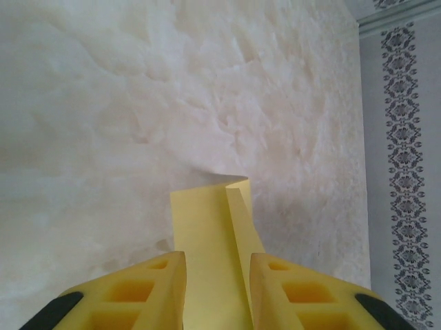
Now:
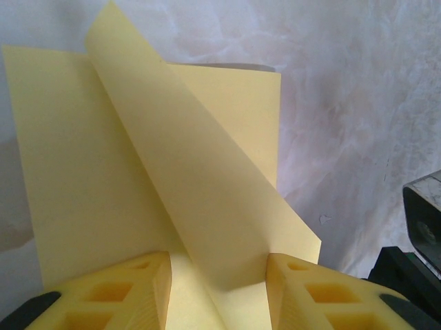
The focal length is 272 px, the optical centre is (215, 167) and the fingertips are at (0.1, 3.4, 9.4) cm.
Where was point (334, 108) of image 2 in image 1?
[283, 212]
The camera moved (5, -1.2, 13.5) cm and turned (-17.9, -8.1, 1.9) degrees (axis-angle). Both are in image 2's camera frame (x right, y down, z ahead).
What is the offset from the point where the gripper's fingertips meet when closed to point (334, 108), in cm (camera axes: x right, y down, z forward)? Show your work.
In image 1: (283, 212)
Lens distortion: small, but the point shifts too little to triangulate reliably
Depth ≈ 16.2 cm
Right of the camera = (x − centre x) × depth ÷ focal length = (334 − 215) × 16.2 ÷ 272 = 7.1 cm
Down from the camera = (y − centre y) × depth ÷ focal length = (108 − 167) × 16.2 ÷ 272 = -3.5 cm
From the fingertips = (right, down, depth) − fingertips = (7.1, -3.5, 16.2) − (0.1, 3.4, 9.4) = (7.0, -6.9, 6.8) cm
If I closed now, would that point be between the fingertips? no
